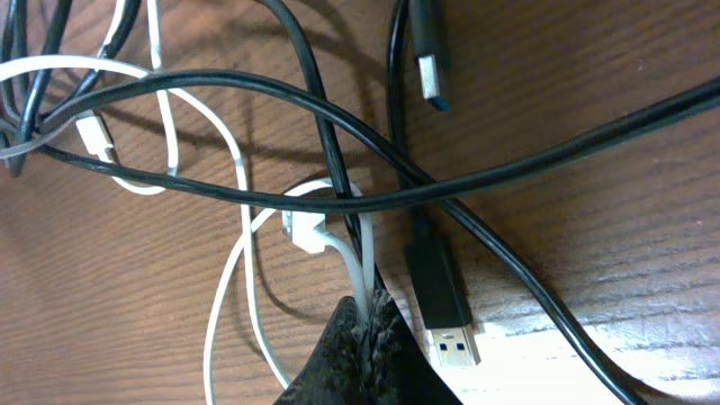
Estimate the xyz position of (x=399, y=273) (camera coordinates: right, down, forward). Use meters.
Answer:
(0.015, 0.025, 0.124)

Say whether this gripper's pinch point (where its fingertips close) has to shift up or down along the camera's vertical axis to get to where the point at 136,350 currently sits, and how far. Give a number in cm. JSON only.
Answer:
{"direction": "down", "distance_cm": 4.4}

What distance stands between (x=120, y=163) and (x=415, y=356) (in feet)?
0.578

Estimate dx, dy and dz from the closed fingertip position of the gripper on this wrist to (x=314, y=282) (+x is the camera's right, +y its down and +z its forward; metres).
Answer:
(-0.016, -0.004, 0.044)

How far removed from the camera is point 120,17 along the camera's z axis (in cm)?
15.7

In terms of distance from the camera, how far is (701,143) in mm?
88

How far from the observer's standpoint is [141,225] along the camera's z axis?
178 mm

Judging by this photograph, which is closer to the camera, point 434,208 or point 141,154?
point 434,208

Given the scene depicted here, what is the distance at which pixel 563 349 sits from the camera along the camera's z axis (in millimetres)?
106

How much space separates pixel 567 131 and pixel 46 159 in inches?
10.14

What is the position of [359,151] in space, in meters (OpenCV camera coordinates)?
(0.001, -0.017, 0.125)

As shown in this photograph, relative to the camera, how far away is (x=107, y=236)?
0.190 m

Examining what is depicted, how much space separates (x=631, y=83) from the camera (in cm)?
9.2

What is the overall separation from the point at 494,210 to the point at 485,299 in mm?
28

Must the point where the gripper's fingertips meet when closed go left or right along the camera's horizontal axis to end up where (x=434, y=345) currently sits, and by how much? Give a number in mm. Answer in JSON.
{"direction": "right", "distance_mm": 26}

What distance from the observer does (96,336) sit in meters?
0.205

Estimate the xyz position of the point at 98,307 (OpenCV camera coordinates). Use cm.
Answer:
(-14.3, 5.9, 20.0)

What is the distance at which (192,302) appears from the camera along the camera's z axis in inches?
6.63

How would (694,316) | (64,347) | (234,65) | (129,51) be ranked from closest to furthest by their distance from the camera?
(694,316) < (234,65) < (129,51) < (64,347)

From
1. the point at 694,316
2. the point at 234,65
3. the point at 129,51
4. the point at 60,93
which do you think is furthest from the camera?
the point at 60,93

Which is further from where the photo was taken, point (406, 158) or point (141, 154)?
point (141, 154)

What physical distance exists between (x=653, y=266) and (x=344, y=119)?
3.59 inches

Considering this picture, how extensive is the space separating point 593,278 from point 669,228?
0.022 meters

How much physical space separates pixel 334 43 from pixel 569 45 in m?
0.072

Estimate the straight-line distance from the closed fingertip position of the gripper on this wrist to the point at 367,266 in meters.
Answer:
0.019

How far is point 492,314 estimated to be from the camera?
113 mm
